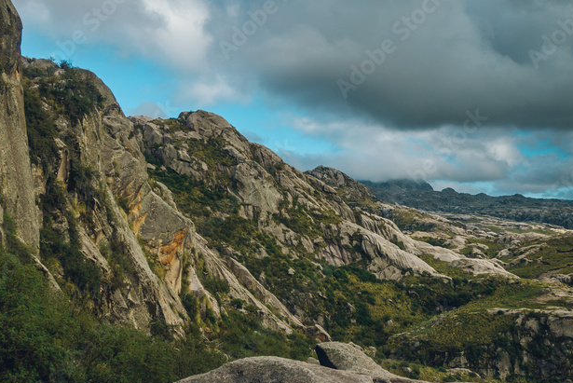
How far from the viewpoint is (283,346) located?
53.7m

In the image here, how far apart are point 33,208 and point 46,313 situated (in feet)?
40.2

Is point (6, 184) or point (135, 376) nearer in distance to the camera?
point (135, 376)

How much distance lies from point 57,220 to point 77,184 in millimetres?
5087

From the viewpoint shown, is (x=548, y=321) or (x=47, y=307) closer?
(x=47, y=307)

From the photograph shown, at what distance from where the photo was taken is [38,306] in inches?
800

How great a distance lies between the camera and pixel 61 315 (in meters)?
21.4

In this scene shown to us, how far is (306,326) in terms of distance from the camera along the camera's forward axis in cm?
7240

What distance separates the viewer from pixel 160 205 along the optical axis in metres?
52.6

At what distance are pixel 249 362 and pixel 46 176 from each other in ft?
91.5

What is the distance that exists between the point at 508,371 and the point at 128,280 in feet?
235

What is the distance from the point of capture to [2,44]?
2807 centimetres

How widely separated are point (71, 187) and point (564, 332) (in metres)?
86.0

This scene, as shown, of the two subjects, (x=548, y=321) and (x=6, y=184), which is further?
(x=548, y=321)

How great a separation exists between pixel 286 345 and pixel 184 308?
57.3 feet

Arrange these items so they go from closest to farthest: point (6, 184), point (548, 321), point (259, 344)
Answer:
point (6, 184), point (259, 344), point (548, 321)

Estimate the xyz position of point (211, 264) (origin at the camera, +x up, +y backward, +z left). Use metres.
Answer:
(-12.77, -64.98, 12.29)

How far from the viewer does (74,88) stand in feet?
137

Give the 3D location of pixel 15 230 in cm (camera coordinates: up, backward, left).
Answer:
(-257, -2586, 1738)

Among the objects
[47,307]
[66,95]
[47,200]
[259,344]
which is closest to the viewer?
[47,307]

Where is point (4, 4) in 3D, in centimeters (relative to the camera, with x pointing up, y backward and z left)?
(1333, -2817, 1966)

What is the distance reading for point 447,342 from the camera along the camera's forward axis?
72.7 meters

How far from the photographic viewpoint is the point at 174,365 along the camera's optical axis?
88.4 feet
